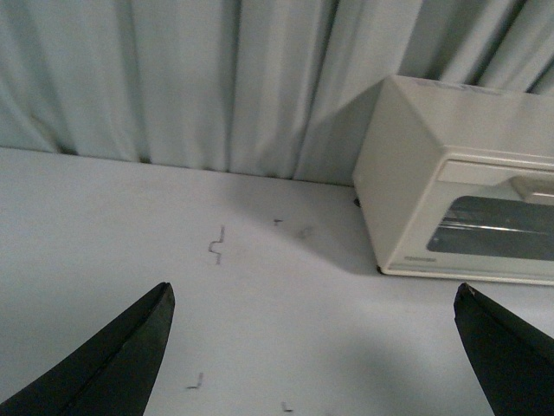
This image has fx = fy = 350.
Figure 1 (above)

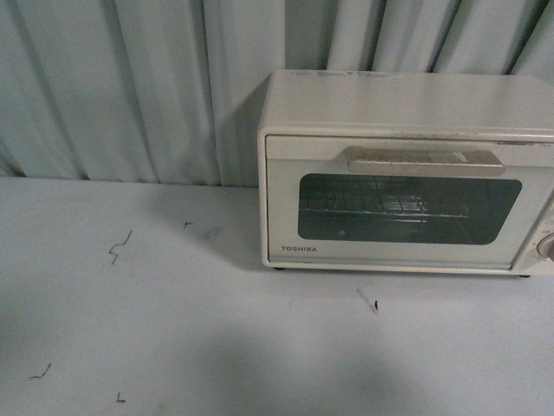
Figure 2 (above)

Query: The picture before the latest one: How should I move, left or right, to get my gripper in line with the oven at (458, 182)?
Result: Right.
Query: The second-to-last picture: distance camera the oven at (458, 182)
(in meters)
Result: Roughly 0.334 meters.
